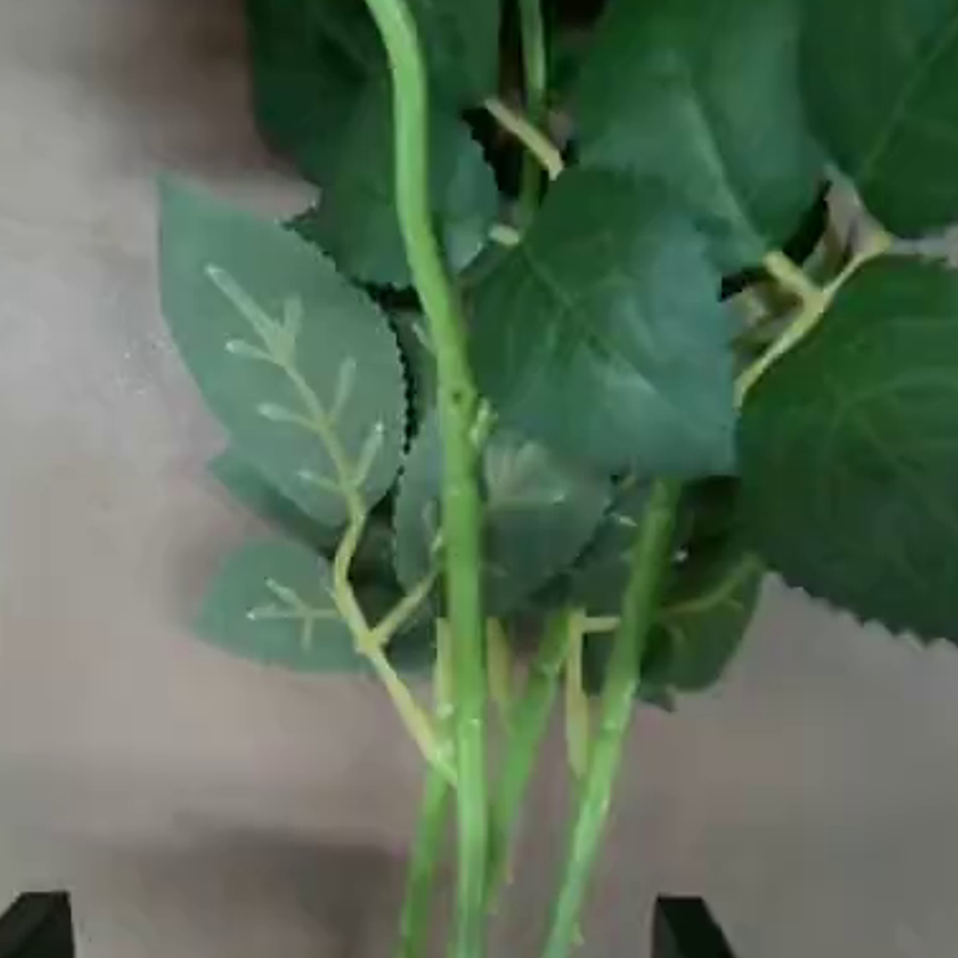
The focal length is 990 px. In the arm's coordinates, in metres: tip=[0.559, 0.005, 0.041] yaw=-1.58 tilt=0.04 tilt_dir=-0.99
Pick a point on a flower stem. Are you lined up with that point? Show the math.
Flower stem: at (651, 552)
Where the gripper would land: (376, 822)
Gap right in the image ≈ 0.039 m
Gap up in the image ≈ 0.057 m
Image right, in the arm's axes = (cos(yaw), sin(yaw)) = (cos(-1.58), sin(-1.58)) = (-0.009, -1.000)
Image up, in the arm's axes = (-sin(yaw), cos(yaw)) = (1.000, -0.009)
Move = gap right × image right + gap up × image up = 0.039 × (-0.009, -1.000) + 0.057 × (1.000, -0.009) = (0.057, -0.040) m
Goal = tip + move = (0.559, 0.005) + (0.057, -0.040) = (0.616, -0.035) m
Distance to move = √(0.057² + (-0.040)²) = 0.070 m
Lined up (within 0.02 m)? 0.070 ≥ 0.02, so no
